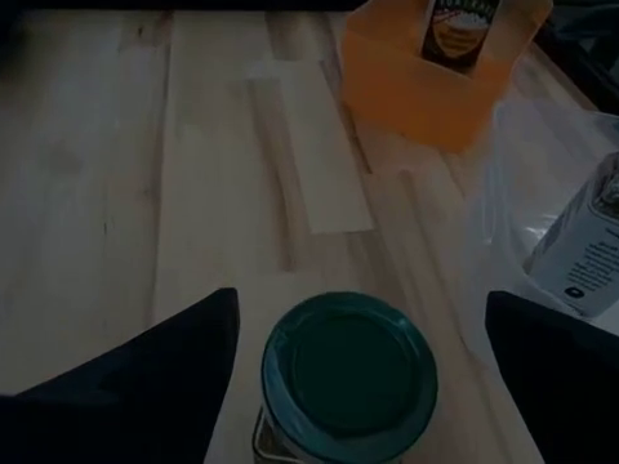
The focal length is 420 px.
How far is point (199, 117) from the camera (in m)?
0.327
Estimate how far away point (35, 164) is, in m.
0.279
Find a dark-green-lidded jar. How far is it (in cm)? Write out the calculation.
Pixel: (350, 374)
Endpoints: (262, 377), (436, 377)
Span in the image = 436 - 262 = 174 px
True span ≈ 4.4 cm
Distance = focal length * true span / span in the image = 420 * 4.4 / 174 = 10.6 cm
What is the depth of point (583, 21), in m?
0.425
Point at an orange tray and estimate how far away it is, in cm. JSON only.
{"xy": [410, 89], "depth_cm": 30.9}
